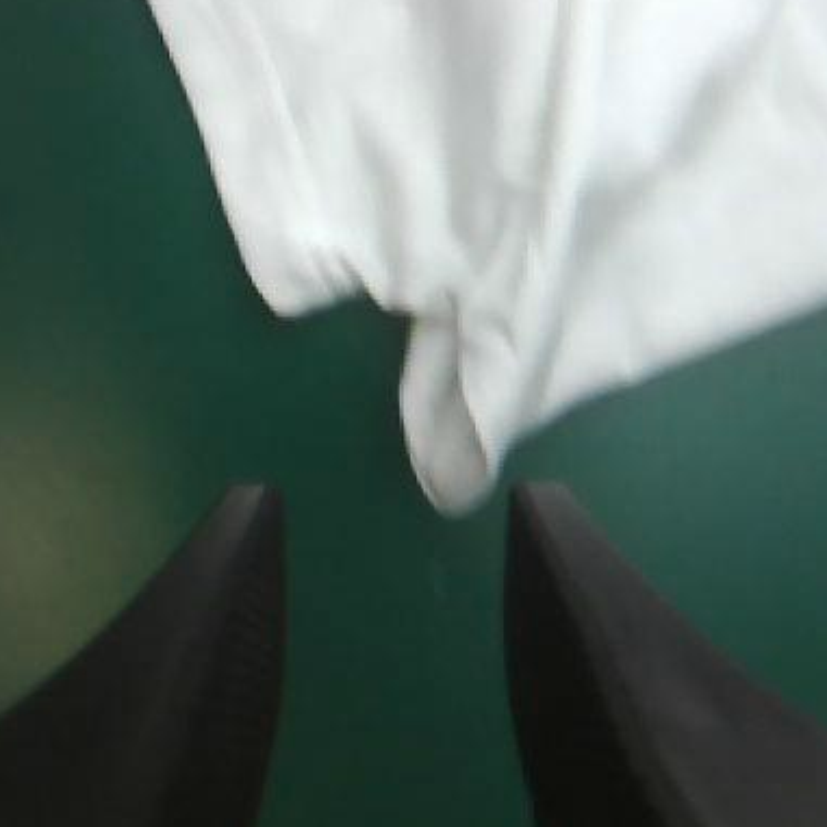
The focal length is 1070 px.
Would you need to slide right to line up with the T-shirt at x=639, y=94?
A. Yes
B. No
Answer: A
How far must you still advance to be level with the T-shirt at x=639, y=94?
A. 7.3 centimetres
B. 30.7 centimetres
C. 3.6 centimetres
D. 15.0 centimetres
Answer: D
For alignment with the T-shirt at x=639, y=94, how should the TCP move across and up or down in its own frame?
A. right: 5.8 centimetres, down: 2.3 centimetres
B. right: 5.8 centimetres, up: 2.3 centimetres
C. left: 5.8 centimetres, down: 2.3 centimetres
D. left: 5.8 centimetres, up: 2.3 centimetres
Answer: B
